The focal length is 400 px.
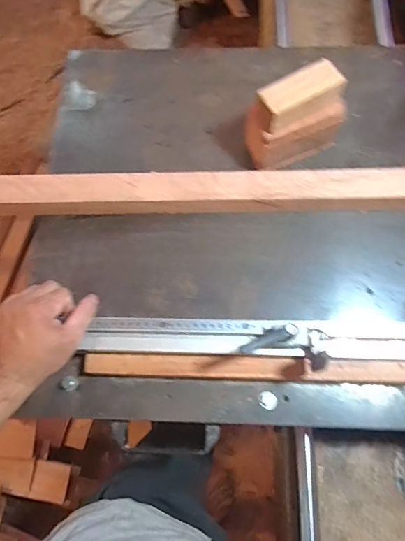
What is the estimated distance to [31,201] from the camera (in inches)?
21.97

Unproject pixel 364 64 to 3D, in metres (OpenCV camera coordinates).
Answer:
(0.264, -0.336, 0.650)

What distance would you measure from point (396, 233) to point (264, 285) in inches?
7.66

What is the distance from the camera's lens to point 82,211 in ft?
1.90

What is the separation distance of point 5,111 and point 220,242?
170.3 centimetres

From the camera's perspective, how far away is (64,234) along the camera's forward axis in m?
0.58

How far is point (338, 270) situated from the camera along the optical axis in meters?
0.54

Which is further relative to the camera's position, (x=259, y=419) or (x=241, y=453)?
(x=241, y=453)

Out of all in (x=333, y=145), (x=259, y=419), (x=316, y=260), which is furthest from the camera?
(x=333, y=145)

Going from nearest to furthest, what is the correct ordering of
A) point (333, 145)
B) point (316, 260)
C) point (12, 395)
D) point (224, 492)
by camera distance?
point (12, 395) < point (316, 260) < point (333, 145) < point (224, 492)

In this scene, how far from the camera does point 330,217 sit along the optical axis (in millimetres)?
540

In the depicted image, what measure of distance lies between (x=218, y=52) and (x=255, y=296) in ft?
1.43

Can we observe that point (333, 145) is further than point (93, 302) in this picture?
Yes

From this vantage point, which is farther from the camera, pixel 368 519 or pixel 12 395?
pixel 368 519

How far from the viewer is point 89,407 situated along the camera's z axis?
494 millimetres

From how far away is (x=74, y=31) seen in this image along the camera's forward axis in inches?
72.61

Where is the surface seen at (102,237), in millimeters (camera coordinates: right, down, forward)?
(-144, -48, 572)

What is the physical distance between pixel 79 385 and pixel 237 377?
202mm

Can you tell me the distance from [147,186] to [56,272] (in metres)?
0.18

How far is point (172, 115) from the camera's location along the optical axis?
0.64 meters

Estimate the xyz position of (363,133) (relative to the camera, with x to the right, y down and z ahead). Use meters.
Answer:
(0.247, -0.210, 0.611)

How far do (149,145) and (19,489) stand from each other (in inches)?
41.07

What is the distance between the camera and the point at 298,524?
53.4 cm
